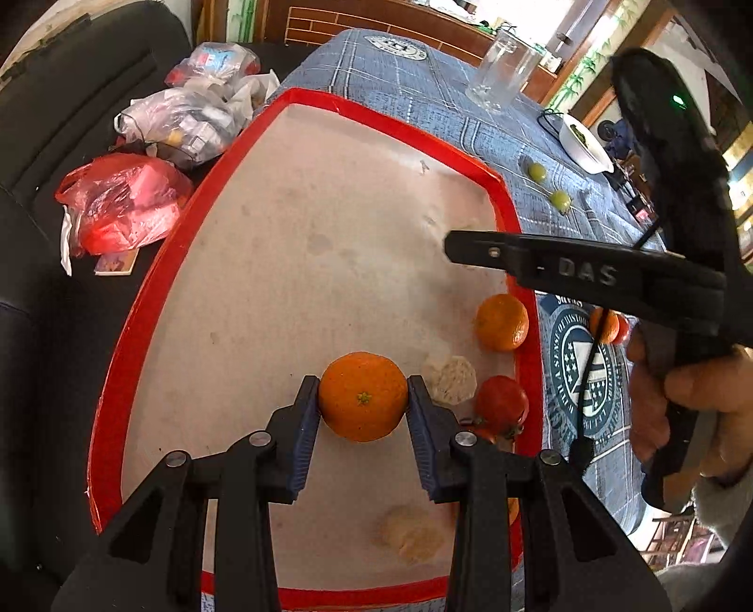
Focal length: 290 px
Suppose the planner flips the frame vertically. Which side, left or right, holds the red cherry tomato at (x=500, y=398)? right
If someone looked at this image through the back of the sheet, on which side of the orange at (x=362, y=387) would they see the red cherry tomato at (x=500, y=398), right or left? left
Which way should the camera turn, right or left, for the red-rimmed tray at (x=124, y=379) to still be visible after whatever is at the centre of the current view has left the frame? left
